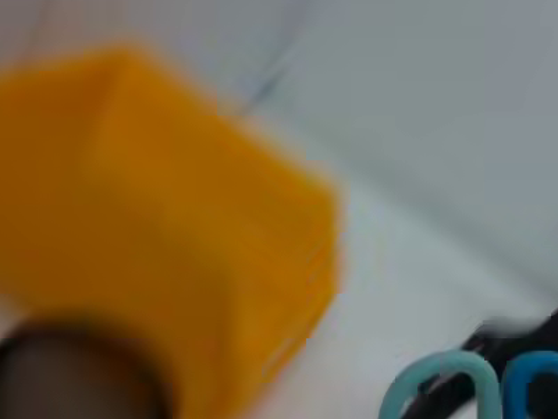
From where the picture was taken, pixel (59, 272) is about 0.46m away.
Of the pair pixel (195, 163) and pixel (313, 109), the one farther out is pixel (313, 109).
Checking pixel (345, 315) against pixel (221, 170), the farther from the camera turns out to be pixel (345, 315).
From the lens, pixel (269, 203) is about 0.46m away.
